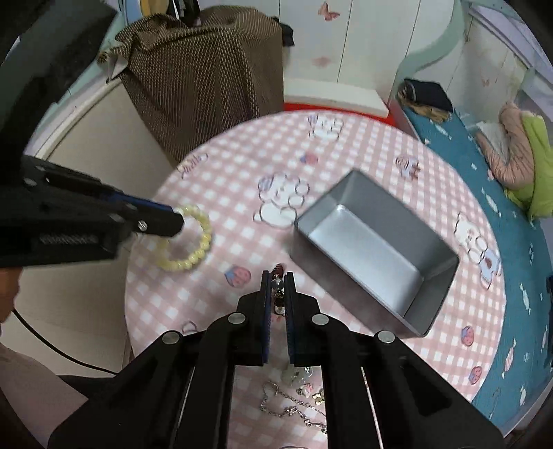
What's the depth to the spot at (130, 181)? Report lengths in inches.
27.5
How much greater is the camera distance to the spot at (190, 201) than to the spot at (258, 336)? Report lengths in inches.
7.3
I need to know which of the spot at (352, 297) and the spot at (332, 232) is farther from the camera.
spot at (332, 232)
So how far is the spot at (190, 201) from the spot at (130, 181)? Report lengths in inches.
26.1
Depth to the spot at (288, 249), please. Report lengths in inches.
8.9
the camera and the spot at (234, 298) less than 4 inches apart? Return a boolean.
false
